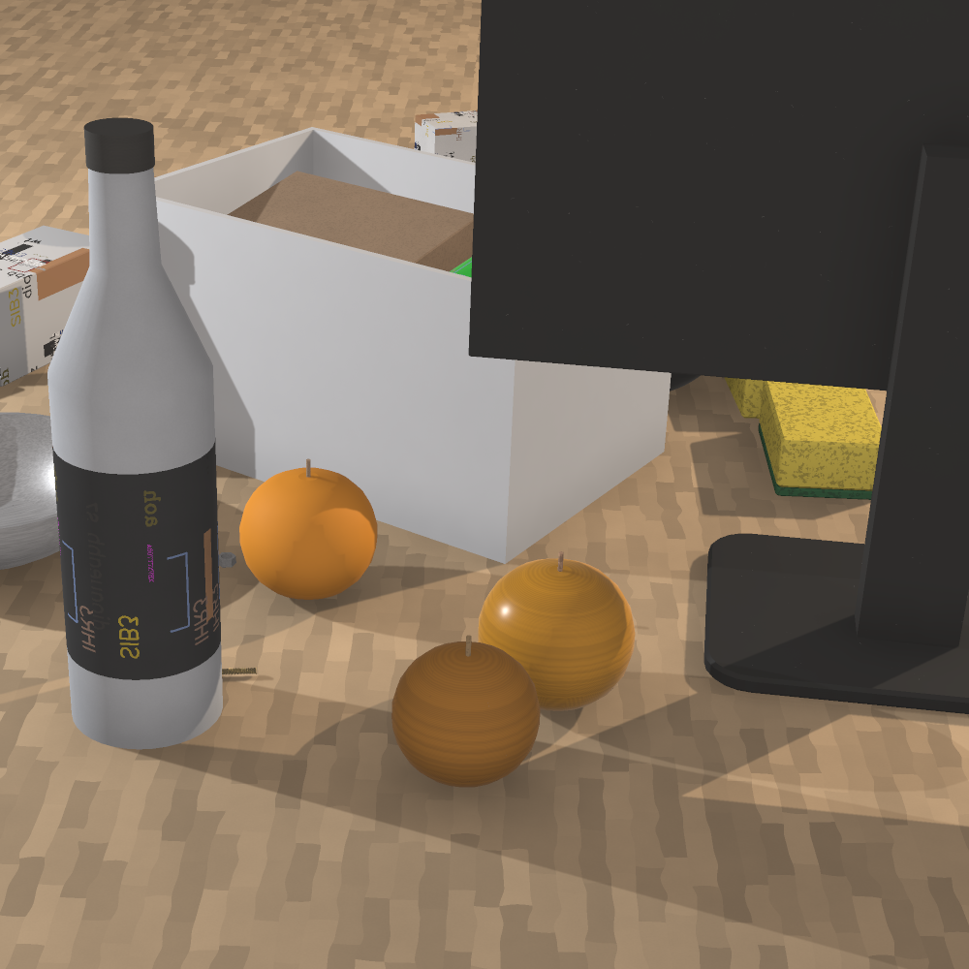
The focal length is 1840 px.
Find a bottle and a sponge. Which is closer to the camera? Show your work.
Bottle: at (135, 472), depth ≈ 83.8 cm
Sponge: at (819, 440), depth ≈ 117.2 cm
Compare the depths: 83.8 < 117.2
Closer to the camera: bottle
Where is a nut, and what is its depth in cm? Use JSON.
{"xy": [227, 559], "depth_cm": 107.1}
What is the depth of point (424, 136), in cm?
139.7
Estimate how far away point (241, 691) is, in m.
0.954
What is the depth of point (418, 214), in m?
1.178
